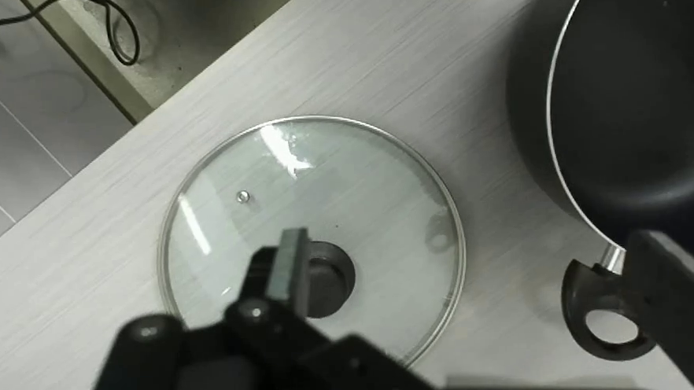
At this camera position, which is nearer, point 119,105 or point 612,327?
point 612,327

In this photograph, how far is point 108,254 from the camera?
47.4 centimetres

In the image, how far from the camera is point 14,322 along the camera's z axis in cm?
48.5

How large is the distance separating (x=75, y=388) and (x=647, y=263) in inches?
19.65

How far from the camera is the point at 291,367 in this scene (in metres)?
0.097

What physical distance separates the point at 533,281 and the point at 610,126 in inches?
5.76

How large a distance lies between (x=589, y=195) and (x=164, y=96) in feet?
3.631

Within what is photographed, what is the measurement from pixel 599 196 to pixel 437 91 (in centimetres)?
16.3

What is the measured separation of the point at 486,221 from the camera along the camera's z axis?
0.486 m

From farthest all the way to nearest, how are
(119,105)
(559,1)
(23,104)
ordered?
1. (119,105)
2. (23,104)
3. (559,1)

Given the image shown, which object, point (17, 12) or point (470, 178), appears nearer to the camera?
point (470, 178)

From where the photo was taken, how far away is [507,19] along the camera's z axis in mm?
442

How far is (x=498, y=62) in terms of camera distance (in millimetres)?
451

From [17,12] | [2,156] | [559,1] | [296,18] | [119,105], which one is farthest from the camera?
[119,105]

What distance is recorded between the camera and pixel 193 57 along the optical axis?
1.345m

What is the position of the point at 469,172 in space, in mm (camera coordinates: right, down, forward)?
(101, -19, 474)

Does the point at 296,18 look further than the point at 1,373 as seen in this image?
No

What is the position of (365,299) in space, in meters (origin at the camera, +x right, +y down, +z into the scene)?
(0.016, 0.090, 0.497)

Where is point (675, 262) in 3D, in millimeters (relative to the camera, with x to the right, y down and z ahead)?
(78, 16, 137)

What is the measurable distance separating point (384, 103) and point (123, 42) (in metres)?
1.061

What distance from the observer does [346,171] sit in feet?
1.523

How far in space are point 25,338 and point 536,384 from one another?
44.9 cm

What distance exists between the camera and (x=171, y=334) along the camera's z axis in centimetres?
10.6
